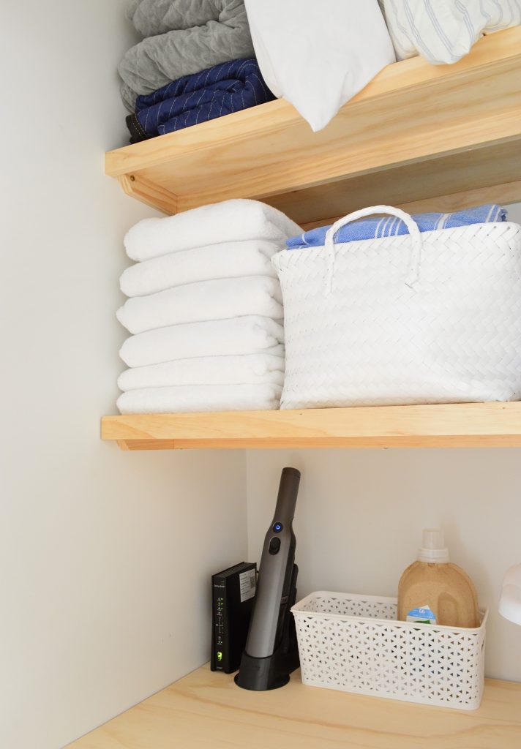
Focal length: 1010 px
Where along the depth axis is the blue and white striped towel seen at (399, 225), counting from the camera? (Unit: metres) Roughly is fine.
1.6m

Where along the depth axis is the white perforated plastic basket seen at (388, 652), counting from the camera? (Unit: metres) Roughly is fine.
1.8m

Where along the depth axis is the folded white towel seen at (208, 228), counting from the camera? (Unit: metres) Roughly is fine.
1.7m

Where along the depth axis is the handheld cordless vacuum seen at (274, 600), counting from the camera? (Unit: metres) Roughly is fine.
1.9m

